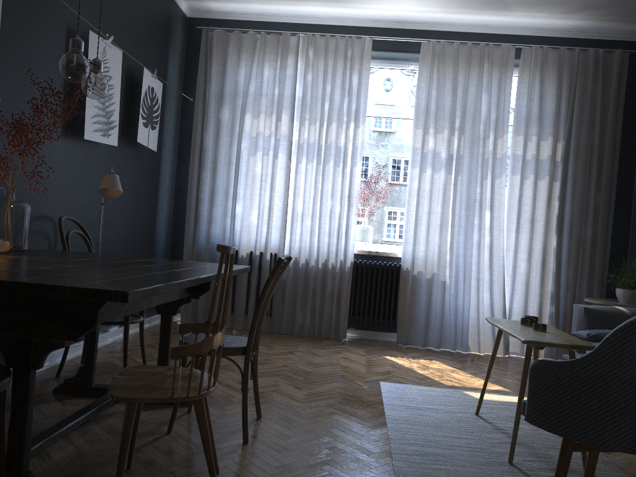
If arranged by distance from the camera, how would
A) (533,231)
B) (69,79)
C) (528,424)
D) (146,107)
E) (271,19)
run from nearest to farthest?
(69,79) → (528,424) → (146,107) → (533,231) → (271,19)

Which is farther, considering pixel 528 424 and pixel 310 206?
pixel 310 206

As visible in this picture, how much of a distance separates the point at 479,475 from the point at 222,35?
437cm

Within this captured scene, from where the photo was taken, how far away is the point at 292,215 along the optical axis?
5.05m

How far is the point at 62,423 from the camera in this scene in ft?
7.41

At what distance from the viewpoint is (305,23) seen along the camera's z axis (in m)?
5.25

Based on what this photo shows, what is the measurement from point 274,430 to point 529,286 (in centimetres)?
318

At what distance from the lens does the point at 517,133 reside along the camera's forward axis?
494 centimetres

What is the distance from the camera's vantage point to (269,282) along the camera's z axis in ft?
7.80

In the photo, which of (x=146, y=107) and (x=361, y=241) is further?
(x=361, y=241)

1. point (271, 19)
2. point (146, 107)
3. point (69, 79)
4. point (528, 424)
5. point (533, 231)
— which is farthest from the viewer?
point (271, 19)

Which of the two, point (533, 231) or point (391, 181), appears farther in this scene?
point (391, 181)

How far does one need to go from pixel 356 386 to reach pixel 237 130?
9.17 ft

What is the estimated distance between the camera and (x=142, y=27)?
4330mm

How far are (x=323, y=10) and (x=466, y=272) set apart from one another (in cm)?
272

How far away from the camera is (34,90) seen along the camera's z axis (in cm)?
300

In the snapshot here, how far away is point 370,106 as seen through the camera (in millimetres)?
5397

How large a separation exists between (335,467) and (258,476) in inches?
12.5

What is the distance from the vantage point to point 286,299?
16.6 ft

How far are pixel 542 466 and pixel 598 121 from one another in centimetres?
356

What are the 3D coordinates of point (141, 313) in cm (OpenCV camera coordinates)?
(-110, 41, 342)

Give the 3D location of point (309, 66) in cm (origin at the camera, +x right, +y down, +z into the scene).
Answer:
(-8, -166, 508)

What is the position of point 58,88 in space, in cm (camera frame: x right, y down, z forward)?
(-152, -93, 323)
